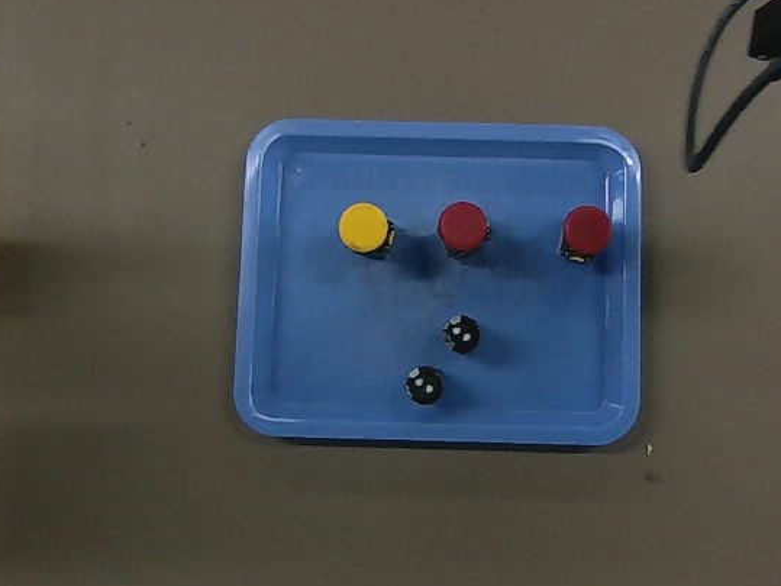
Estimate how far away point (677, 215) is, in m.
0.856
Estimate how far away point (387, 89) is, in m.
0.875
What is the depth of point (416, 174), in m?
0.861
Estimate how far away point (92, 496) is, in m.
0.832
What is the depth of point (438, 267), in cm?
85.0
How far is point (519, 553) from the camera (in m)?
0.824
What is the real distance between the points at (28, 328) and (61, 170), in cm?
13.7
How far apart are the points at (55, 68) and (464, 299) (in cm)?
41.3
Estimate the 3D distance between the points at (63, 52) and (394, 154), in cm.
30.7
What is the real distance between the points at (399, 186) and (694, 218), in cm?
25.6
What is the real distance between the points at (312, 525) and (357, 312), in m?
0.181
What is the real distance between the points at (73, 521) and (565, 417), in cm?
41.9
